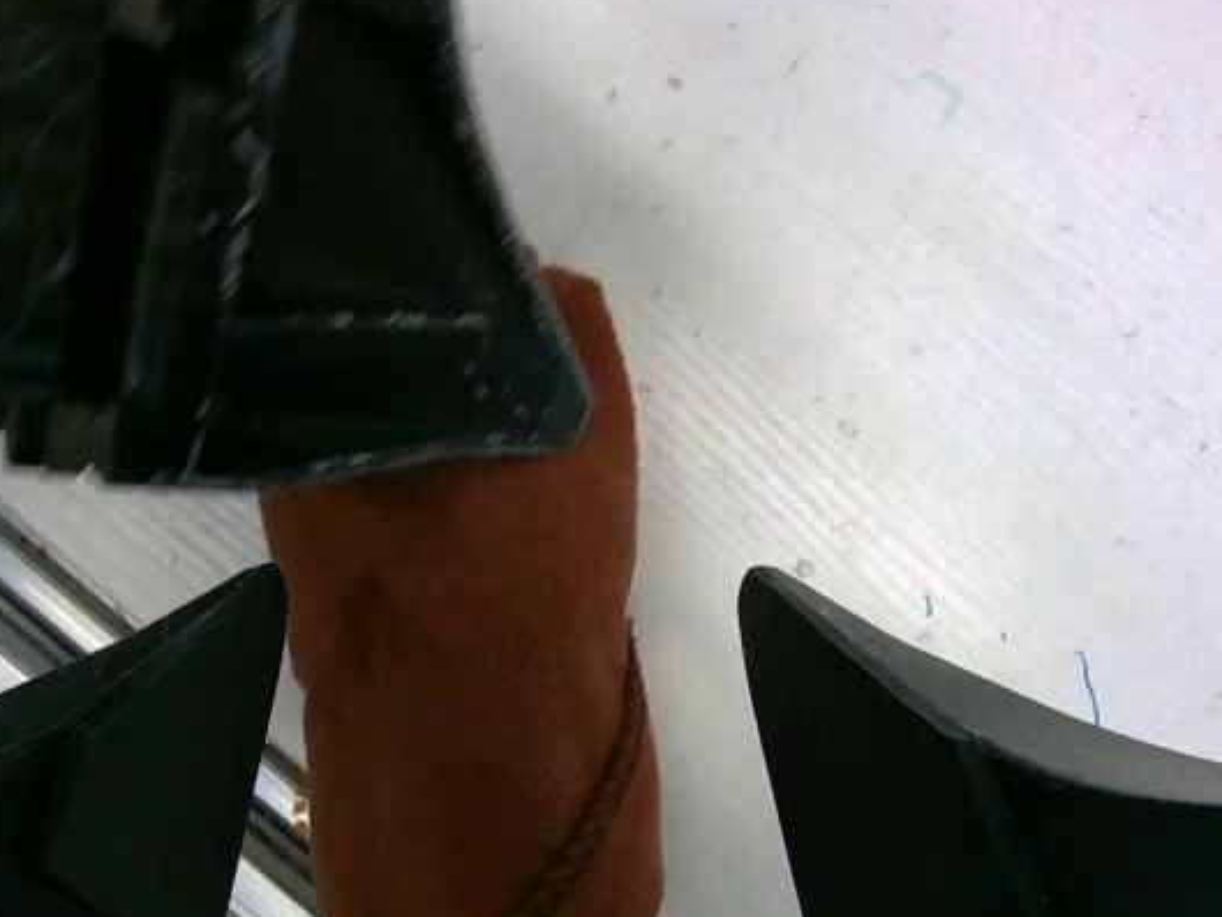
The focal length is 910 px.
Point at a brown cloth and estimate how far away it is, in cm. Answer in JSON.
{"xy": [483, 784], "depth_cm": 15.4}
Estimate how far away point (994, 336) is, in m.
0.218
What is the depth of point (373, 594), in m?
0.162
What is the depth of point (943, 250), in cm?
21.9
